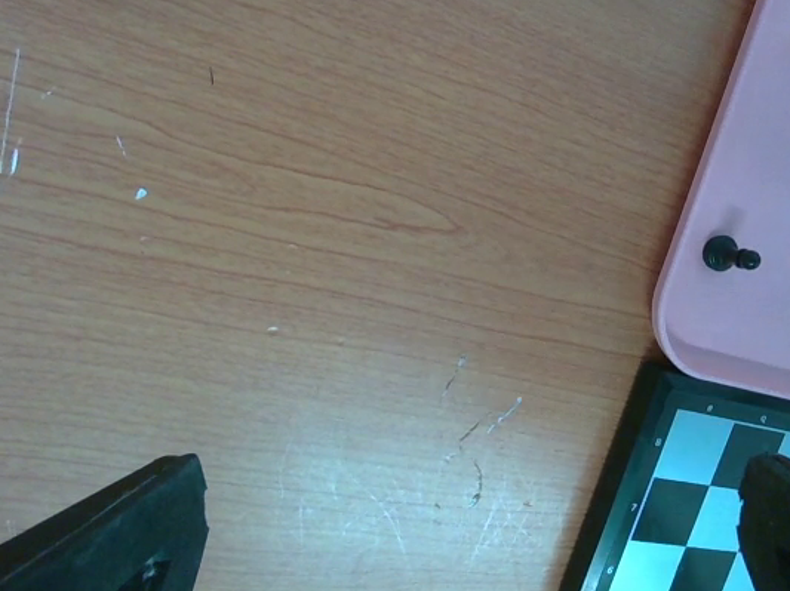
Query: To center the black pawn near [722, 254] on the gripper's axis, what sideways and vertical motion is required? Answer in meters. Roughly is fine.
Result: Move the gripper 0.11 m right and 0.02 m down.
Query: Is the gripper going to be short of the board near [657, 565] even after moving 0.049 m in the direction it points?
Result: yep
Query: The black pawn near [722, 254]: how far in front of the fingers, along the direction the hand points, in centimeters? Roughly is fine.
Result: 16 cm in the pointing direction.
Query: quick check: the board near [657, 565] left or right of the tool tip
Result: Pretty sure it's right.
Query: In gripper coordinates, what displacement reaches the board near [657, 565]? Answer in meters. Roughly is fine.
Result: The TCP reaches the board near [657, 565] after a tool-frame translation of 0.09 m right, 0.16 m down and 0.11 m forward.
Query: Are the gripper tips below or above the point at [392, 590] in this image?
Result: The gripper tips appear above the point at [392, 590] in the image.
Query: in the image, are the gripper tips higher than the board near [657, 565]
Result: Yep.
